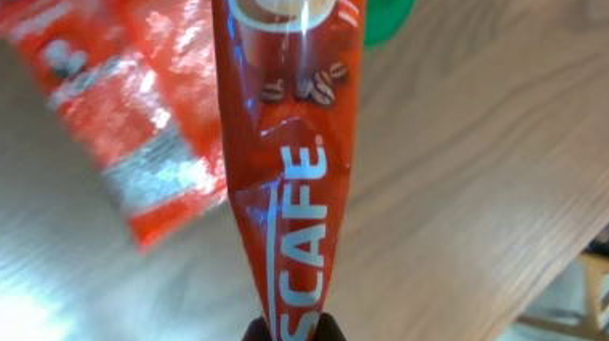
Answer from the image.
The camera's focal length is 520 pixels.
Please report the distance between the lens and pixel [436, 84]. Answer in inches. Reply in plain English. Relative to the camera, pixel [436, 84] sits at a depth of 14.1 in.
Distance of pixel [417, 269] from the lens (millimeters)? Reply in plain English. Pixel [417, 269] lies at roughly 390 mm from the camera.
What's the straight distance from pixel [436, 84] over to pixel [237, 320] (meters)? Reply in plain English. The vector from pixel [436, 84] to pixel [237, 320] has a length of 0.204 m.
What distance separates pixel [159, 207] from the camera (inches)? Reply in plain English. Along the camera's viewing axis, pixel [159, 207] is 9.8 in out.
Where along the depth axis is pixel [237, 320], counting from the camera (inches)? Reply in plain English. Pixel [237, 320] appears at a camera distance of 12.2 in.
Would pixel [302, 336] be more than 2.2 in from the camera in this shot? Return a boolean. true
